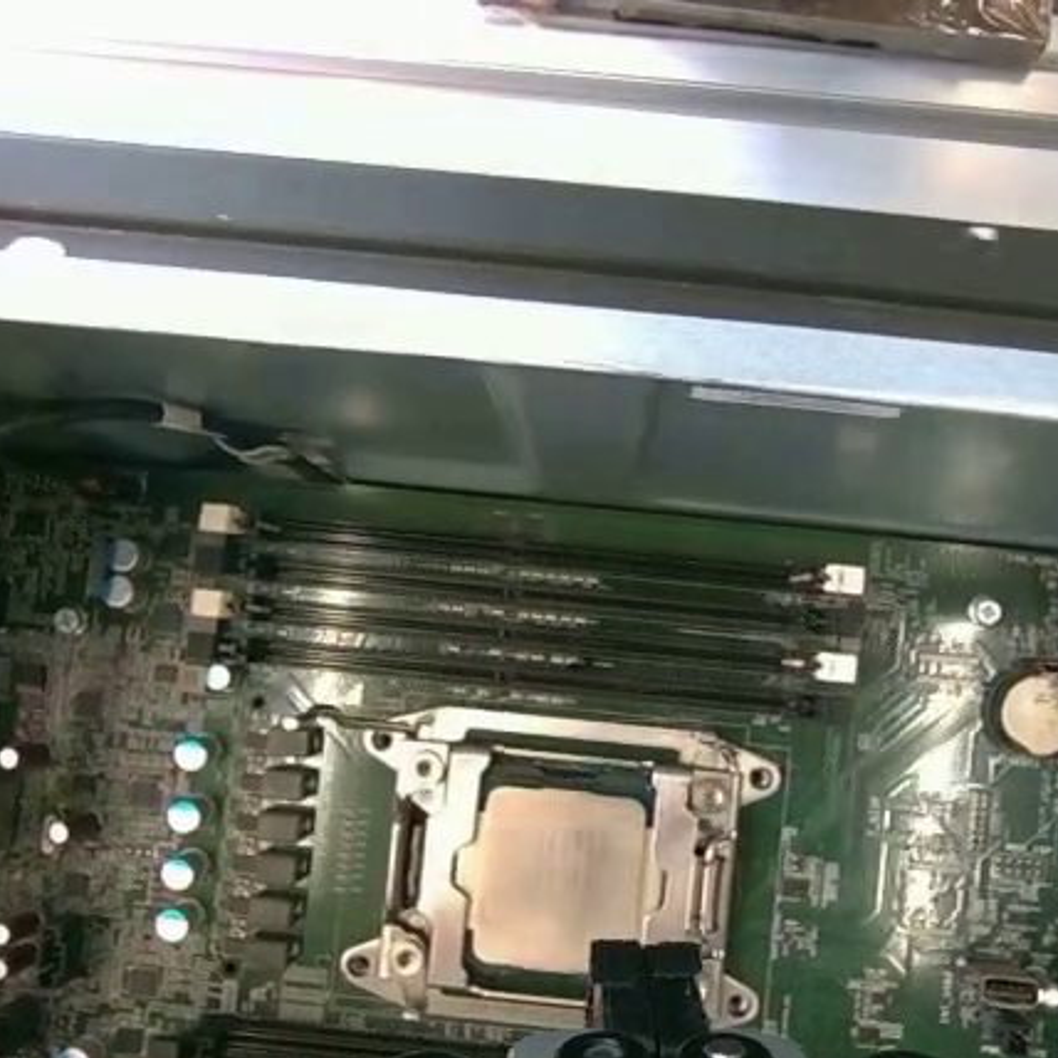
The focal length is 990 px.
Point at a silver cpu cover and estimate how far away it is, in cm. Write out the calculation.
Location: (525, 859)
Edges: (394, 857), (731, 890)
Size in the image = sqrt((731 - 394)**2 + (890 - 857)**2) = 339 px
Physical size ~ 8.2 cm
Distance from the camera = focal length * physical size / size in the image = 990 * 8.2 / 339 = 23.9 cm
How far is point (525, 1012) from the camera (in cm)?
23.7
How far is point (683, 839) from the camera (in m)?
0.235
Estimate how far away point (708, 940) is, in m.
0.235
